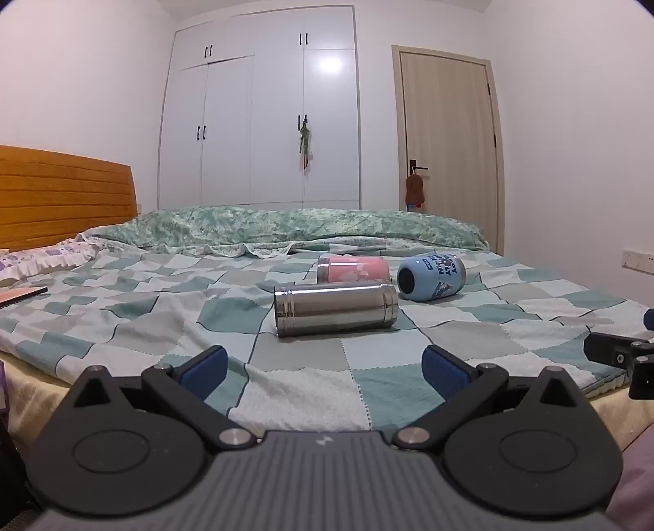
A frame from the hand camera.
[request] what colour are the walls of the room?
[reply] white
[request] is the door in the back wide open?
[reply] no, it's closed
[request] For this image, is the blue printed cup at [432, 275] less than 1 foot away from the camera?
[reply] No
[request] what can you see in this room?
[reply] a bed with a checked cover, three cylindrical containers, a headboard, a wardrobe, a door and a black gripper
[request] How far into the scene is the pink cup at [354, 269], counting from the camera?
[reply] About 1.6 feet
